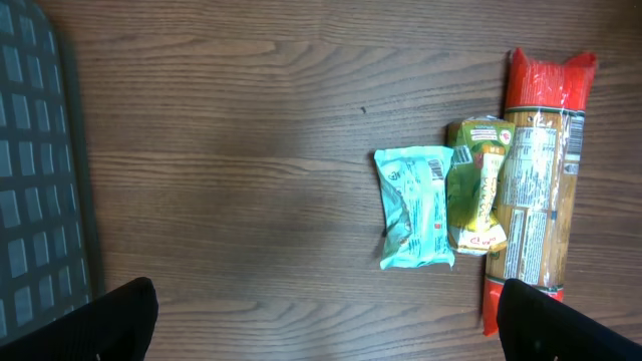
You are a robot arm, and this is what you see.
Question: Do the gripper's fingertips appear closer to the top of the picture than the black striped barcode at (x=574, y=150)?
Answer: no

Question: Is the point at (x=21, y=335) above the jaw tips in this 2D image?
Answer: no

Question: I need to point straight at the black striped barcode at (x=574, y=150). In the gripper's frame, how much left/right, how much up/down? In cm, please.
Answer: 25.5 right and 4.3 down

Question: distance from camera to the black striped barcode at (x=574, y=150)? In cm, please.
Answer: 32.6

